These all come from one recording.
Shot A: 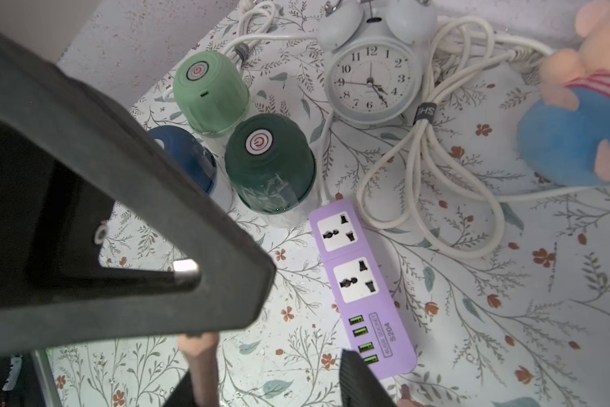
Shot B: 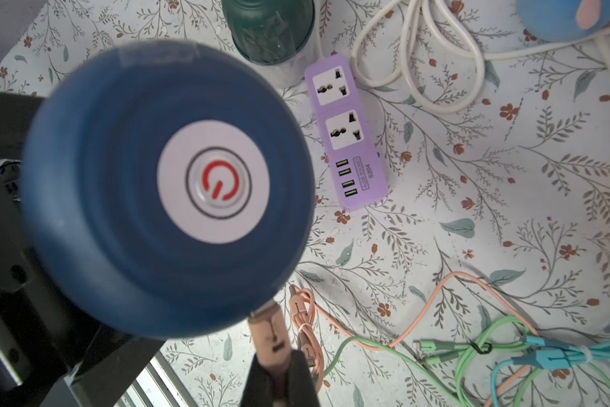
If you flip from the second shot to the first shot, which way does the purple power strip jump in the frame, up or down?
Down
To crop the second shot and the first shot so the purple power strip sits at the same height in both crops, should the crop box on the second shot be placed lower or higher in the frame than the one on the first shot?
Higher
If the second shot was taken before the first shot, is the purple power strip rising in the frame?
No
